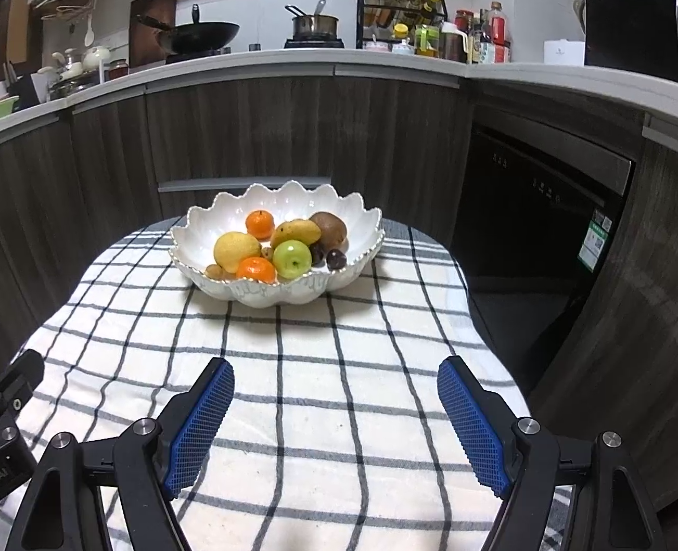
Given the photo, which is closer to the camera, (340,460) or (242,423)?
(340,460)

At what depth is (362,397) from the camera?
0.265 m

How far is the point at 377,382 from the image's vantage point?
0.280 metres

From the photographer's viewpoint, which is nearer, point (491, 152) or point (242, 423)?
point (242, 423)

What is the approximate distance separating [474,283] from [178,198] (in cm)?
94.3

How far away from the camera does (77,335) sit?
291 millimetres

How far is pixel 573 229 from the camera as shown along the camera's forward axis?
404 mm

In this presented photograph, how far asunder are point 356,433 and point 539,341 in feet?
1.476

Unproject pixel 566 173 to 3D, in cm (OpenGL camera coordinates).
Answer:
(37.1, 16.6, -40.7)

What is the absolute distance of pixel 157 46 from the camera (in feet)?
3.349

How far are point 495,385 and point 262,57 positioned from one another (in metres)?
0.870

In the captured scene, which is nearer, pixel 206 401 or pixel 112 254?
pixel 206 401

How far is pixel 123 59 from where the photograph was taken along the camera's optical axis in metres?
0.992

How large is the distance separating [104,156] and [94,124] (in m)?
0.123

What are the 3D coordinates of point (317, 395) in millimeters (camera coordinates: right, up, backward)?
(-19, -105, -267)

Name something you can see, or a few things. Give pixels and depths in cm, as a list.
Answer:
- cloth (330, 362): 29.9 cm

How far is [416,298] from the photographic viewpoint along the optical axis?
0.386 m

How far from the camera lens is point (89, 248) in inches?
38.88
